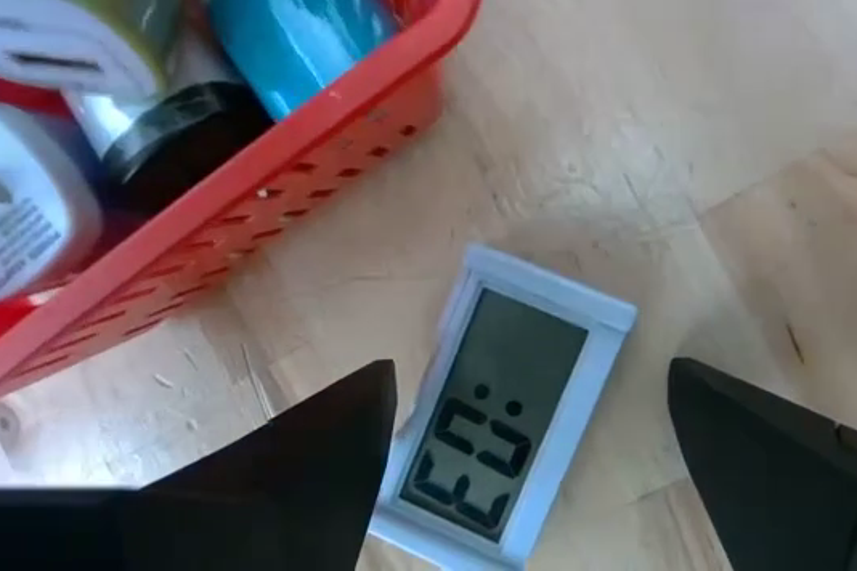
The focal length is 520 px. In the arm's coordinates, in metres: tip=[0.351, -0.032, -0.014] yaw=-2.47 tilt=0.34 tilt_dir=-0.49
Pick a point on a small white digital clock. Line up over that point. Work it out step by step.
Small white digital clock: pixel (507, 406)
Where the gripper would land: (535, 377)
Gap right in the image ≈ -0.003 m
Gap up in the image ≈ 0.000 m
Image right, in the arm's axes = (cos(yaw), sin(yaw)) = (cos(-2.47), sin(-2.47)) = (-0.783, -0.622)
Image up, in the arm's axes = (-sin(yaw), cos(yaw)) = (0.622, -0.783)
Move = gap right × image right + gap up × image up = -0.003 × (-0.783, -0.622) + 0.000 × (0.622, -0.783) = (0.002, 0.002) m
Target = tip + move = (0.351, -0.032) + (0.002, 0.002) = (0.353, -0.030) m
Length of the move = √(0.002² + 0.002²) = 0.003 m
Lined up to begin with (within 0.02 m)? 0.003 < 0.02, so yes
